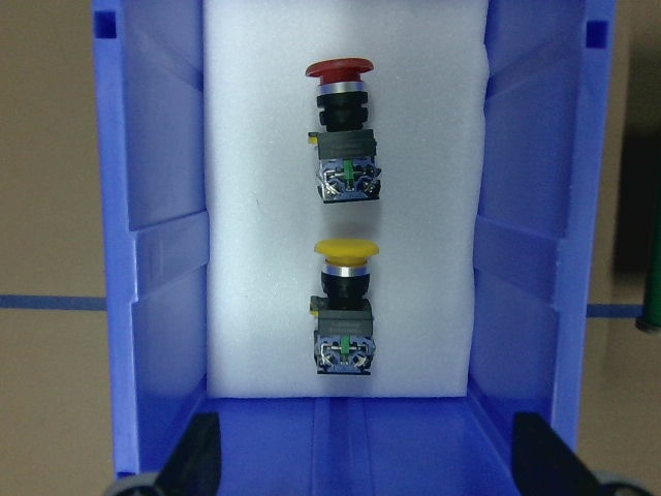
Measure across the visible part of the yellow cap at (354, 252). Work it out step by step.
Real size ≈ 3.5 cm
Endpoints: (318, 252), (378, 252)
Apparent size = 378 − 318 = 60 px
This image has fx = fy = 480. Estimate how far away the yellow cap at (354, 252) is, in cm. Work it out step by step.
Distance = focal length × real size / apparent size = 480 × 3.5 / 60 = 28.0 cm
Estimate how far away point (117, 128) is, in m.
0.190
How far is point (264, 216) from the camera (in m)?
0.301
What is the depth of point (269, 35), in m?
0.284
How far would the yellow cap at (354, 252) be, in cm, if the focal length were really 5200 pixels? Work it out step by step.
Distance = focal length × real size / apparent size = 5200 × 3.5 / 60 = 303.3 cm
